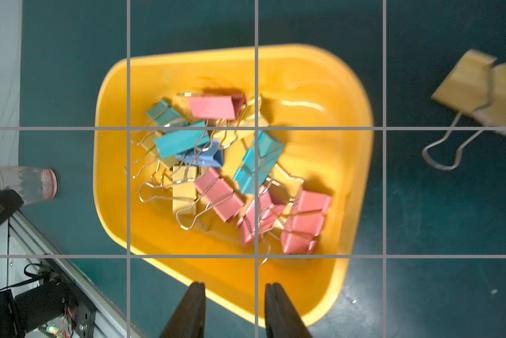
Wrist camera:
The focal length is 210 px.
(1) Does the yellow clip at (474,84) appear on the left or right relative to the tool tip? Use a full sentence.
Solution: The yellow clip at (474,84) is positioned to the gripper's right.
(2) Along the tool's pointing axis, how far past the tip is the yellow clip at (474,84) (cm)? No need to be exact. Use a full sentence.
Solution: The yellow clip at (474,84) lies ahead of the gripper tips, along the gripper axis, by 7cm.
